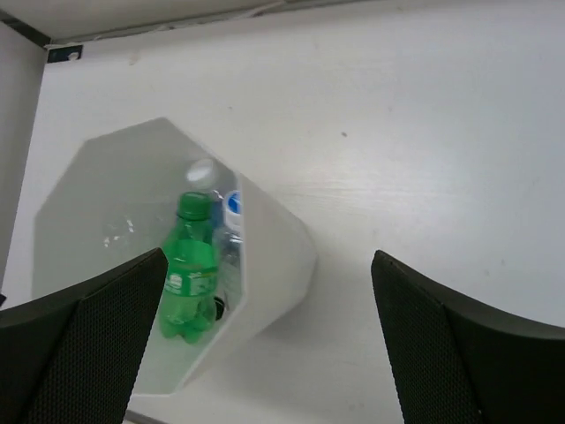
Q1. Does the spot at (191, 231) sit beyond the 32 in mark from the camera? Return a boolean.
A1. false

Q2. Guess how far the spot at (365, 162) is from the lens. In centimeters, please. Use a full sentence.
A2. The depth of the spot at (365, 162) is 50.0 cm.

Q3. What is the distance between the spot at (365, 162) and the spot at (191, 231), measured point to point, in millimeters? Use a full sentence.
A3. The real-world distance between the spot at (365, 162) and the spot at (191, 231) is approximately 281 mm.

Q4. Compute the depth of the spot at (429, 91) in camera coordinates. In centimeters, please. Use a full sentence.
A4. From the viewpoint of this photo, the spot at (429, 91) is 48.1 cm away.

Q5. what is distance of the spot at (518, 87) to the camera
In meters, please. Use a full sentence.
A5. The camera sees the spot at (518, 87) at a depth of 0.443 m.

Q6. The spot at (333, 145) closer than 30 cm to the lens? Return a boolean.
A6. false

